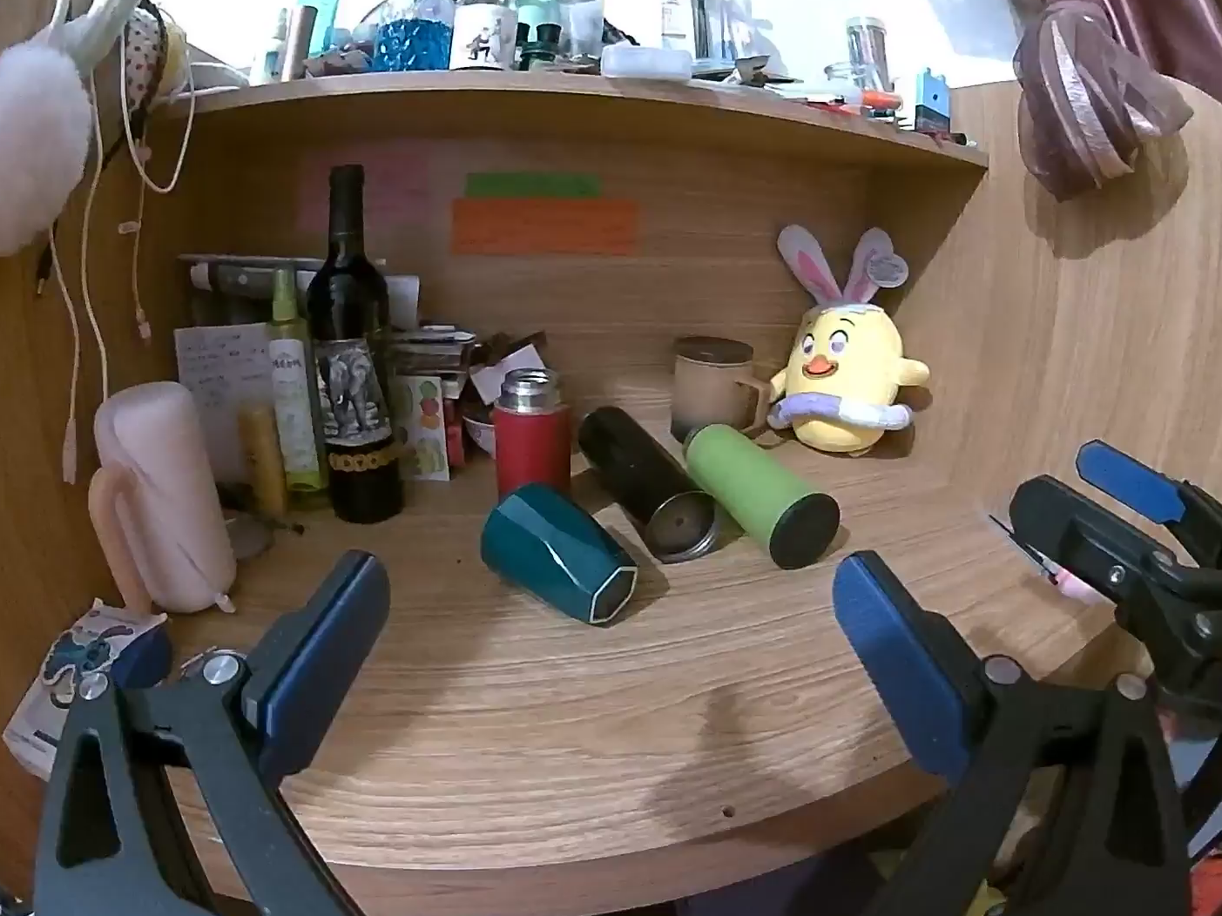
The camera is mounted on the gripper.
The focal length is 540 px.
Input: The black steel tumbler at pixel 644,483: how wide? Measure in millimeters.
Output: Somewhere near 59 millimeters.
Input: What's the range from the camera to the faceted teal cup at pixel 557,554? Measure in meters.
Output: That's 0.317 meters.
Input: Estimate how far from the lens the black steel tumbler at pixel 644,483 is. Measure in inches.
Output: Estimated at 16.1 inches.
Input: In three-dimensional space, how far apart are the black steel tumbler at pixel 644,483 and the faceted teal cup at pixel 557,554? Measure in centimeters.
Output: It's about 11.4 centimeters.
